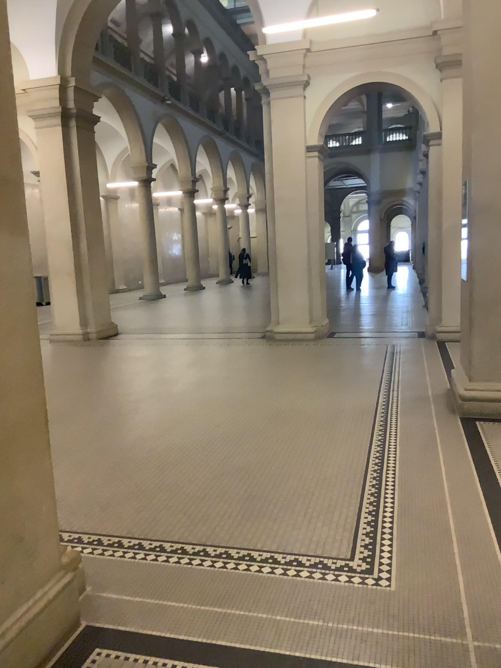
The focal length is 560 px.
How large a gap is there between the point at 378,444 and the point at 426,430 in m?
0.49

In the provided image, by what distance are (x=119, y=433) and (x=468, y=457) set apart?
9.19 feet

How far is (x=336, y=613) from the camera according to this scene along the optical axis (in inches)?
94.2

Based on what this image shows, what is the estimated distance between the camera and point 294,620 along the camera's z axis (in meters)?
2.35

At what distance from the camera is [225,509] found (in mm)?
3392

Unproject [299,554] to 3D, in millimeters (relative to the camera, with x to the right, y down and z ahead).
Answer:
(249, 1124, 2860)

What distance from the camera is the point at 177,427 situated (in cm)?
490

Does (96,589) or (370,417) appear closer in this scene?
(96,589)

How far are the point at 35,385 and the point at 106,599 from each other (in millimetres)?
1105

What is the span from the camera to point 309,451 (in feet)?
13.9

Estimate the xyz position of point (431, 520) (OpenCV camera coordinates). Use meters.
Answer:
(1.01, 1.04, 3.13)

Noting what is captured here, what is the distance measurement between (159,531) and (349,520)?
3.54 ft

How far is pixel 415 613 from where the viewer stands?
2367mm

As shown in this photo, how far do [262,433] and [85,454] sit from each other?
56.2 inches

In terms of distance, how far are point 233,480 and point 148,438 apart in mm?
1143

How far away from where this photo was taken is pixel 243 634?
2290 millimetres

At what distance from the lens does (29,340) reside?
6.92 ft

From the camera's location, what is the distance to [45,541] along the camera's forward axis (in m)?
2.24

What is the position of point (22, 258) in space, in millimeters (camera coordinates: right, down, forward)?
(-859, -282, 2101)
